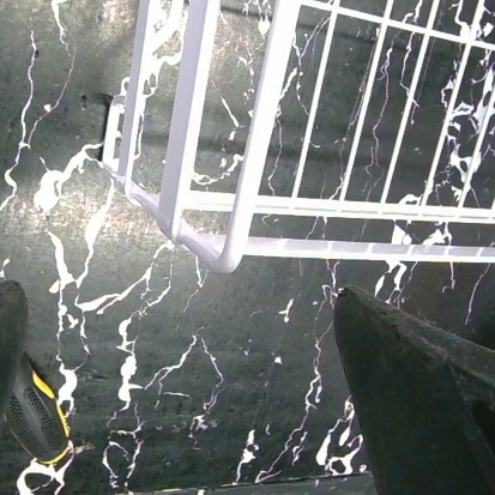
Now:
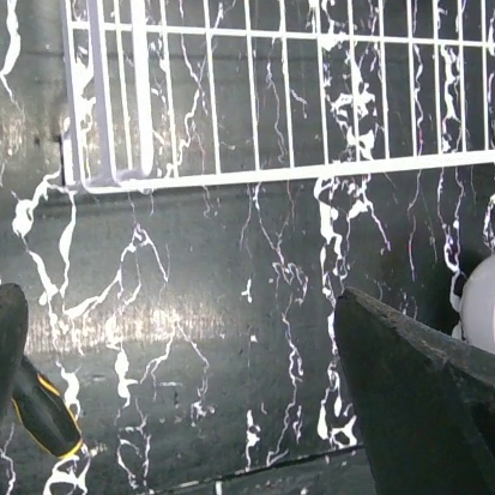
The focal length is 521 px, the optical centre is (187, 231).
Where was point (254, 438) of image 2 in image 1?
[250, 456]
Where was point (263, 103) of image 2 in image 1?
[368, 98]
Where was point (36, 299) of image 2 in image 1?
[46, 286]
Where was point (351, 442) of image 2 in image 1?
[346, 471]
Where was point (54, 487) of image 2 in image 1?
[29, 477]
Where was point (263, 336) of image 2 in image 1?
[289, 358]
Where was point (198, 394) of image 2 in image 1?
[203, 408]
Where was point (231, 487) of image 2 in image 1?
out of view
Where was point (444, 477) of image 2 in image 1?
on the gripper
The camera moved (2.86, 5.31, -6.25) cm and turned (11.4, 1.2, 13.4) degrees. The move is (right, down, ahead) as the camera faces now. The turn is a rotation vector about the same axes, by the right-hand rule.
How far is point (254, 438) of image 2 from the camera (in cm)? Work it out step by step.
Same point in image 1: (250, 456)
Lens distortion: small
With the camera's turn undone = (250, 456) rotated by (-11.4, -1.2, -13.4) degrees = (314, 567)
Disparity in y = 567 - 438 = 129 px
Pixels from centre = 567 - 231 = 336 px
Depth = (focal length * move down - pixels from centre * move ahead) / disparity = (521 * 5.31 - 336 * (-6.25)) / 129 = (2766.51 - (-2100)) / 129 = 4866.51 / 129 = 37.7 cm
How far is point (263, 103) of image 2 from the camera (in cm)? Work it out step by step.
Same point in image 1: (368, 98)
Lens distortion: small
With the camera's turn undone = (368, 98) rotated by (-11.4, -1.2, -13.4) degrees = (327, 169)
Disparity in y = 169 - 103 = 66 px
Pixels from centre = 169 - 231 = -62 px
Depth = (focal length * move down - pixels from centre * move ahead) / disparity = (521 * 5.31 - (-62) * (-6.25)) / 66 = (2766.51 - 387.5) / 66 = 2379.01 / 66 = 36.0 cm
